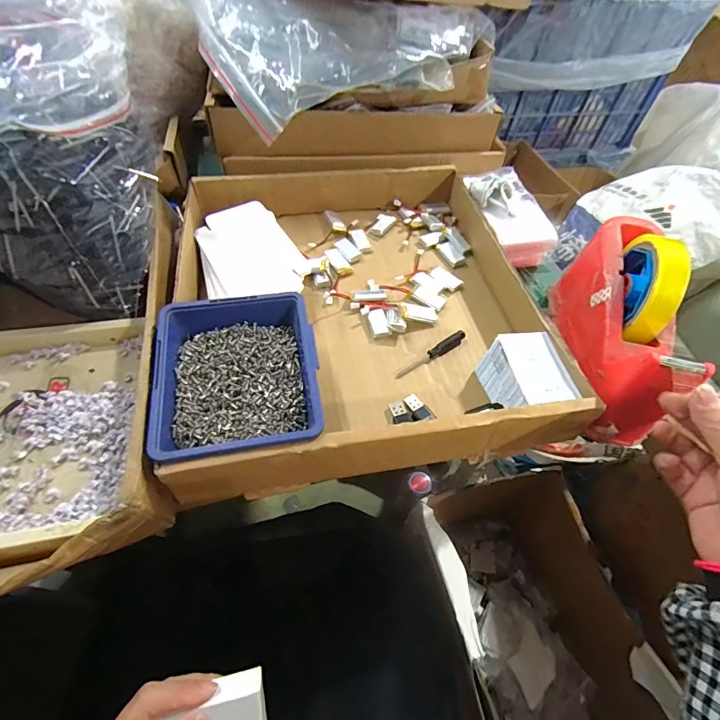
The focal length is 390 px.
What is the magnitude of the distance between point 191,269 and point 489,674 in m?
0.887

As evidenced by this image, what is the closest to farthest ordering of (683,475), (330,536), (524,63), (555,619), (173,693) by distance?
(173,693), (683,475), (330,536), (555,619), (524,63)

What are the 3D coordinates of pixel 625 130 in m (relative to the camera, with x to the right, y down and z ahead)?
(0.945, -0.815, 1.398)

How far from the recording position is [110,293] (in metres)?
0.367

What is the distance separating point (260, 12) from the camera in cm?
43.9

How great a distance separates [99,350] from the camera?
1.238 ft

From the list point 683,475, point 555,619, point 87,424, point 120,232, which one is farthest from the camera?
point 555,619

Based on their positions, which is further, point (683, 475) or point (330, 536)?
point (330, 536)

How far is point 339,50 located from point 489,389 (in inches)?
15.97

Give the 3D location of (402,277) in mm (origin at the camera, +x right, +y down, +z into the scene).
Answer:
(49, -95, 458)

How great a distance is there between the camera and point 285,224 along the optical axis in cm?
51.9

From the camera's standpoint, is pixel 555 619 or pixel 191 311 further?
pixel 555 619

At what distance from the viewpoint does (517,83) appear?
1.153 meters

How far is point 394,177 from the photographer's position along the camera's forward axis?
515 millimetres

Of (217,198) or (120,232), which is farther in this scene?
(217,198)

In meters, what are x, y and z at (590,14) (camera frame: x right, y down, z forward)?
(0.614, -0.920, 1.047)

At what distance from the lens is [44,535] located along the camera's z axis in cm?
26.4

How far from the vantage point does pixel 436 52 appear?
461 mm

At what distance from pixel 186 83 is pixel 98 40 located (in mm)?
265

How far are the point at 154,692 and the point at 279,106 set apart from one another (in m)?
0.500

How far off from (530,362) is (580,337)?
0.222 feet

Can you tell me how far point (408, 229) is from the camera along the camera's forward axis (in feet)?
1.726

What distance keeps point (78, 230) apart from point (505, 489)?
3.122 feet
